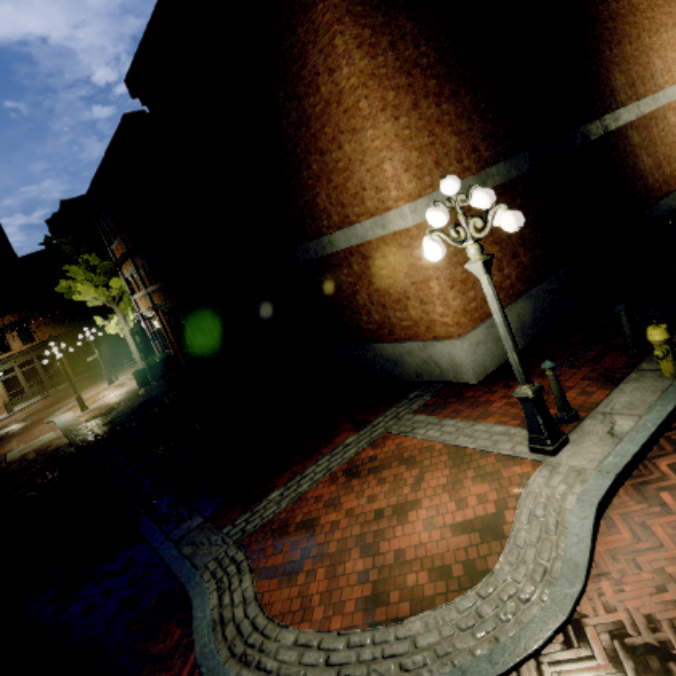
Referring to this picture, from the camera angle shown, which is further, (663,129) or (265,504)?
(663,129)

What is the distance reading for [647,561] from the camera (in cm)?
500

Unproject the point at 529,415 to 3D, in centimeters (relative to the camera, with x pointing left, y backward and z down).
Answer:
(-240, -681, 95)

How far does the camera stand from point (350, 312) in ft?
39.4

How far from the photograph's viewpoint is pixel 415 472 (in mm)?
7627

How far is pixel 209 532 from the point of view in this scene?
27.2 feet

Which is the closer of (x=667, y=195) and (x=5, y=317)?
(x=667, y=195)

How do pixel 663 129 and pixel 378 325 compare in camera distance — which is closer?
pixel 378 325

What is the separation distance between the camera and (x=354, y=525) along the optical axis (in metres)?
6.99

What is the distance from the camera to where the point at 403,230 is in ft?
31.2

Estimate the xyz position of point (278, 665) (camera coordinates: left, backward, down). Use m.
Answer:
(0.61, -5.38, 3.24)

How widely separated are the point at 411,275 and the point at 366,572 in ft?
18.0

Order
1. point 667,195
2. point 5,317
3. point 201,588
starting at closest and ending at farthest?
point 201,588 → point 667,195 → point 5,317

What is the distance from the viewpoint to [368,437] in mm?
9312

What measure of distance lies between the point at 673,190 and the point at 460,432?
11.3 metres

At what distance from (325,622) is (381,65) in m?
8.63

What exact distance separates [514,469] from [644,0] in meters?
15.0

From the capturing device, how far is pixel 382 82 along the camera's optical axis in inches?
354

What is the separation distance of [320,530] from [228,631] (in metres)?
1.66

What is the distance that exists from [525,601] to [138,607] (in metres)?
5.24

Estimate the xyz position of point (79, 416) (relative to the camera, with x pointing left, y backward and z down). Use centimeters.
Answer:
(1216, -2366, 364)

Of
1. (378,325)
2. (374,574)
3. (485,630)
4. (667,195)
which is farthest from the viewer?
(667,195)

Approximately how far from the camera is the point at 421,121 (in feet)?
31.1
